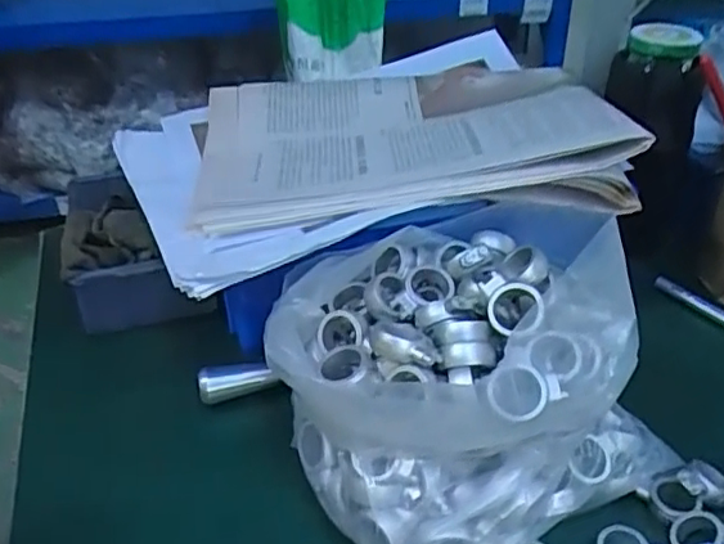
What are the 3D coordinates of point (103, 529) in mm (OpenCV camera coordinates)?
(-137, 137, 386)

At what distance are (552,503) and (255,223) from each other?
0.226 metres

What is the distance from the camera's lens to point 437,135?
19.33 inches

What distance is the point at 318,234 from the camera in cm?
41.8

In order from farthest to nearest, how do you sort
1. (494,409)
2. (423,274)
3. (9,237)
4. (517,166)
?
(9,237)
(517,166)
(423,274)
(494,409)

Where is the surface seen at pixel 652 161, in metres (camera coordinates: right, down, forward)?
(0.205, -0.078, 0.503)

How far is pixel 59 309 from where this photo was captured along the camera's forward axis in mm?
514

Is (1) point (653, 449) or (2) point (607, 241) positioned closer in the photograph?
(2) point (607, 241)

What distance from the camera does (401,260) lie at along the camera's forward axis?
0.387 metres

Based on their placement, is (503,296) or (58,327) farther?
(58,327)

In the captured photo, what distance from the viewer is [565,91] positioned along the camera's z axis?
1.649ft

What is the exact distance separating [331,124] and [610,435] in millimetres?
293

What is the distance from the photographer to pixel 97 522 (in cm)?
38.9

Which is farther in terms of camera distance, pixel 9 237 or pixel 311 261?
pixel 9 237

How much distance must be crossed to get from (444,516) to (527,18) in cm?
164.1

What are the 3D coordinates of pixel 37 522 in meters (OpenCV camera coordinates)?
(-0.172, 0.133, 0.386)

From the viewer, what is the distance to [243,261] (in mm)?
398

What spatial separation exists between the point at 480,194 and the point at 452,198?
0.056 ft

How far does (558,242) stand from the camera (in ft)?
1.293

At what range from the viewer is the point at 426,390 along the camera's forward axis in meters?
0.303

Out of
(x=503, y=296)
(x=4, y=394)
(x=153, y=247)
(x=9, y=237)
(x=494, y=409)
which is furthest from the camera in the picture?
(x=9, y=237)

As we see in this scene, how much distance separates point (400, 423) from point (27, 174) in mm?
2385

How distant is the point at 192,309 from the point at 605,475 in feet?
0.963
